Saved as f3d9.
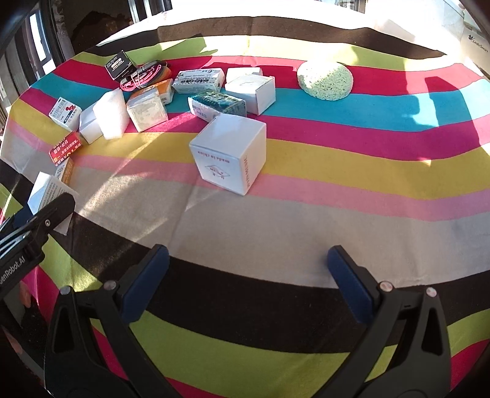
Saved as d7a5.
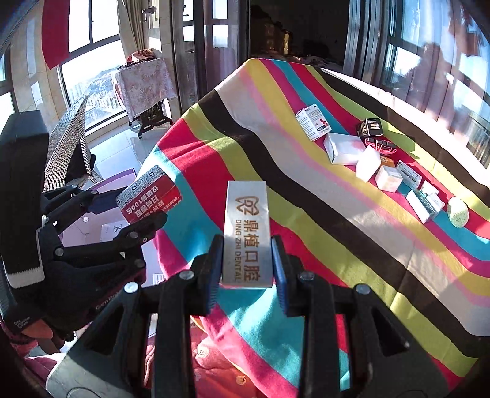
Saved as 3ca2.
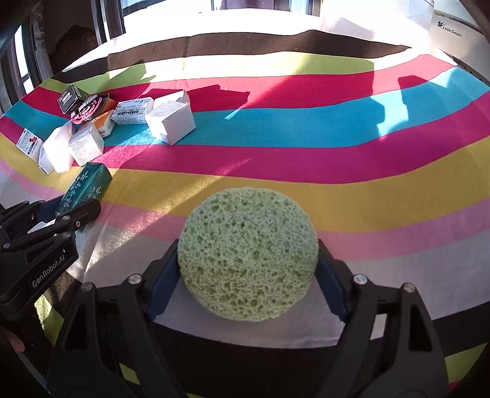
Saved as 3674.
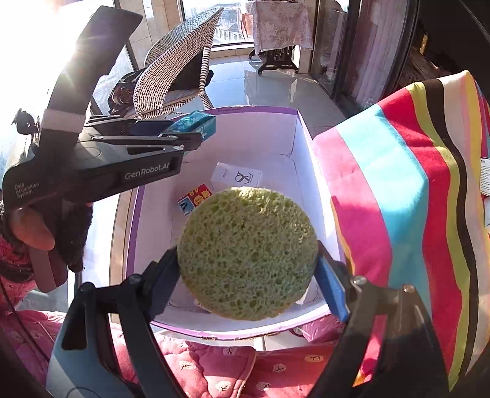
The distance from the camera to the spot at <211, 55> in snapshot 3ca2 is 9.2 inches.
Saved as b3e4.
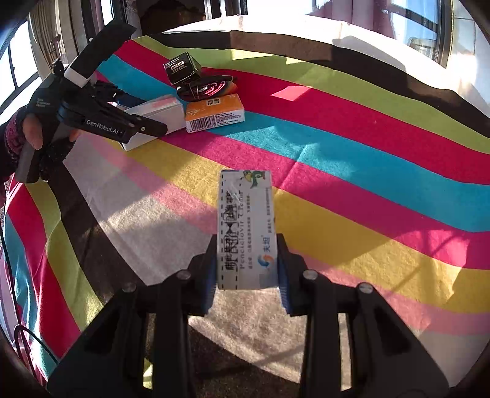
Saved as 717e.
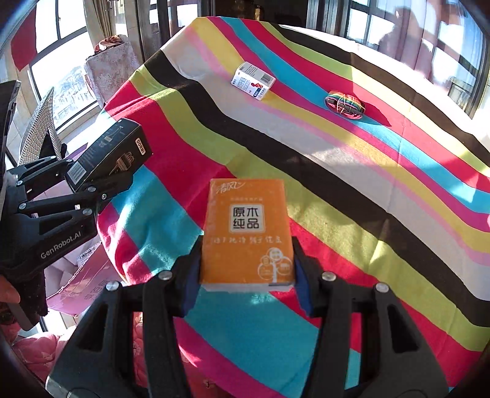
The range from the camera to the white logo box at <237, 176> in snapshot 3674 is 12.6 inches.
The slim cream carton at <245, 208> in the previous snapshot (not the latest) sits 4.5 inches from the camera.
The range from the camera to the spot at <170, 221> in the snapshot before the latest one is 5.8 inches.
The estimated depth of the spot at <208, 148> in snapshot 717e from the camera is 9.4 inches.
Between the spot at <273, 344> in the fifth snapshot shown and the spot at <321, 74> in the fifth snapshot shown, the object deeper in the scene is the spot at <321, 74> in the fifth snapshot shown.
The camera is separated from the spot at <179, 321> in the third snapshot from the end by 6.7 inches.
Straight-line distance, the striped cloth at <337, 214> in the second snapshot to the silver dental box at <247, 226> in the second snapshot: 7.9 inches.
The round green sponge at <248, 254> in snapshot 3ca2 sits 3.7 inches from the camera.
